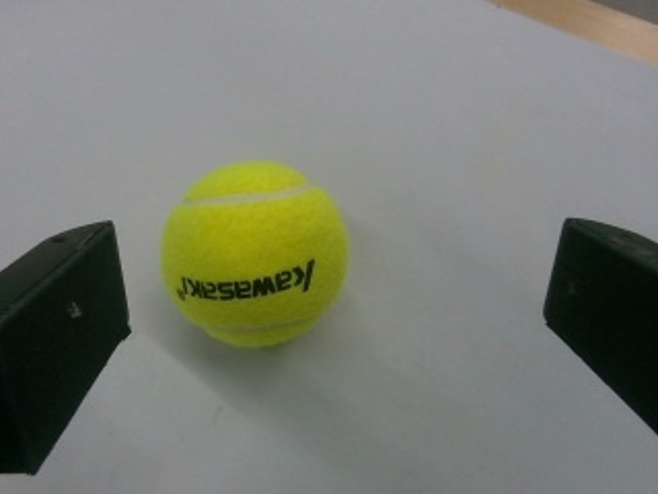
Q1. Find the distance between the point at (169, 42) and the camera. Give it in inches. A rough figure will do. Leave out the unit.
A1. 11

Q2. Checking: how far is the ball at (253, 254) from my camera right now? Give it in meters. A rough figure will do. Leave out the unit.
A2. 0.13

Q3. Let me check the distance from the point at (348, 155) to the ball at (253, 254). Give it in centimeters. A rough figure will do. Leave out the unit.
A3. 12

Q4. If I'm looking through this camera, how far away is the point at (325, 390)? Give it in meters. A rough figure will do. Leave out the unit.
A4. 0.17

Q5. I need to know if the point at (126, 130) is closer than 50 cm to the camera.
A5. yep

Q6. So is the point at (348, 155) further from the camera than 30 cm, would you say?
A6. nope

